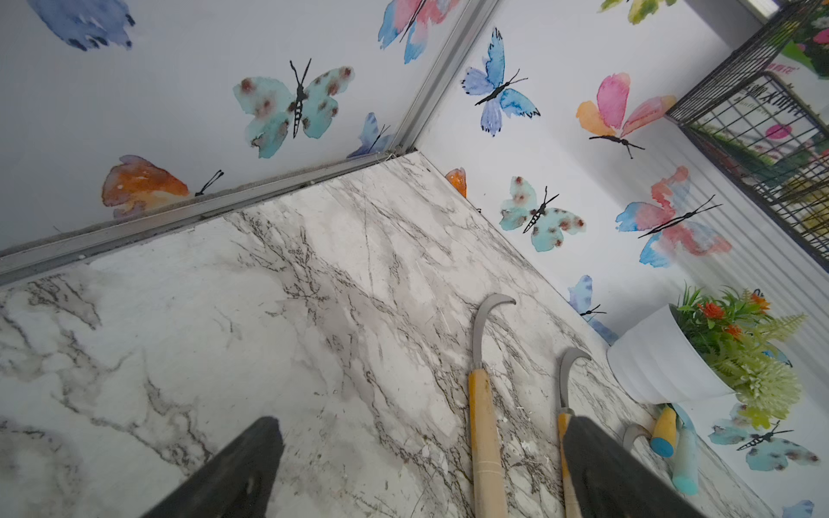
Input: How far apart sideways are the gripper tips and the wooden handle @ (488, 472), and in what direction?
Output: The left/right gap between the gripper fingers and the wooden handle @ (488, 472) measures 0.054 meters right.
Input: How far apart are the fingertips and the blade @ (496, 299)?
Output: The straight-line distance between the gripper tips and the blade @ (496, 299) is 0.321 meters.
Input: Vertically, in the gripper's view, how far is the wooden handle @ (488, 472) from the jaws' center line?
Output: Seen from the wrist camera, the wooden handle @ (488, 472) sits off the gripper axis vertically, at 0.149 meters down.
